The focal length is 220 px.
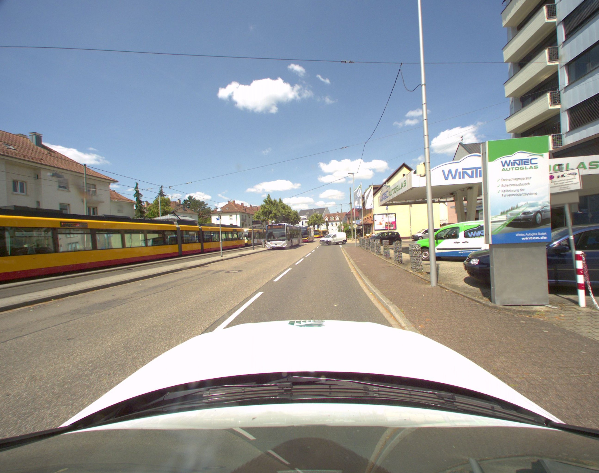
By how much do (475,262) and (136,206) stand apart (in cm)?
5851

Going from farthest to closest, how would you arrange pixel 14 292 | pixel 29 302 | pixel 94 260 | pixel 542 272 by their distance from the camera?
pixel 94 260
pixel 14 292
pixel 29 302
pixel 542 272

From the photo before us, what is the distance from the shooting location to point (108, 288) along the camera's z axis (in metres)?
7.36

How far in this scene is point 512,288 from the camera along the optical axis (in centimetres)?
417

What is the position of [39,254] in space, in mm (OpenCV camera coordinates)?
(-12389, 881, 10511)

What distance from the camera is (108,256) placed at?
13.7m

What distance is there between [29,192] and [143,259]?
1955 centimetres

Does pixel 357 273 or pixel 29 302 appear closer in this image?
pixel 29 302

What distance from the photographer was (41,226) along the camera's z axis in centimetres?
1070

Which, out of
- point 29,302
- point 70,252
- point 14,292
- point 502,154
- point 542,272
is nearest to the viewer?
point 502,154

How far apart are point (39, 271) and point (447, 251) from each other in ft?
62.3

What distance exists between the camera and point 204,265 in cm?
1329

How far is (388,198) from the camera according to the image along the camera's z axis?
15.2 metres

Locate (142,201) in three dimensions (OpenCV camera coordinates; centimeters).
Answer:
(-3493, -727, 4849)

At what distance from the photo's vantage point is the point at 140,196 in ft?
159

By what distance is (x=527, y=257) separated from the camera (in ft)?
13.6

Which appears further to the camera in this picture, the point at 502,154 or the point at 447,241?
the point at 447,241

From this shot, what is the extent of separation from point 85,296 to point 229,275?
4.12 m

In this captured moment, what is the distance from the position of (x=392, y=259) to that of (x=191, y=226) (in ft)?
62.8

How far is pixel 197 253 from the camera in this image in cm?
2356

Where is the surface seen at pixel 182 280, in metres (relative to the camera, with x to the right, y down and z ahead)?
(-4.49, 1.65, 8.28)

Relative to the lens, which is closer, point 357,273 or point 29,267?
point 357,273

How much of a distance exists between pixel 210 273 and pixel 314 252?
1083cm
